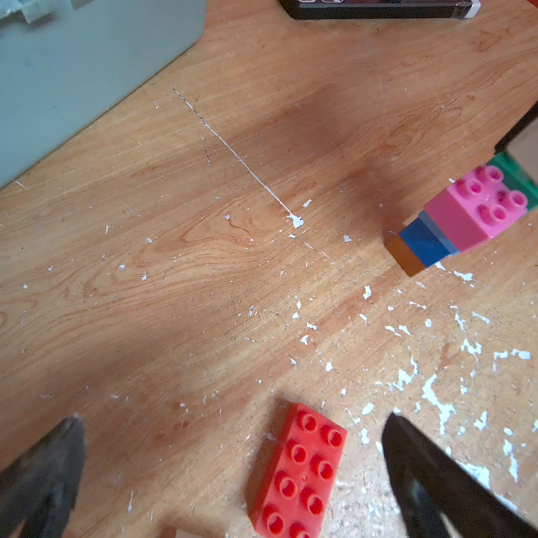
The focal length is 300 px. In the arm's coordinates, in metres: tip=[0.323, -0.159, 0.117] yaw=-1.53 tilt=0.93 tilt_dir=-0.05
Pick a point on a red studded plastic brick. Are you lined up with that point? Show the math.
Red studded plastic brick: pixel (292, 501)
Where the gripper would land if lowered straight down: (212, 425)
Gap right in the image ≈ 0.043 m
Gap up in the image ≈ -0.034 m
Image right, in the arm's axes = (cos(yaw), sin(yaw)) = (cos(-1.53), sin(-1.53)) = (0.041, -0.999)
Image up, in the arm's axes = (-sin(yaw), cos(yaw)) = (0.999, 0.041)
Move = gap right × image right + gap up × image up = 0.043 × (0.041, -0.999) + (-0.034) × (0.999, 0.041) = (-0.032, -0.044) m
Target = tip + move = (0.323, -0.159) + (-0.032, -0.044) = (0.291, -0.203) m
Length of the move = √((-0.032)² + (-0.044)²) = 0.054 m
Lined up (within 0.02 m)? 0.054 ≥ 0.02, so no
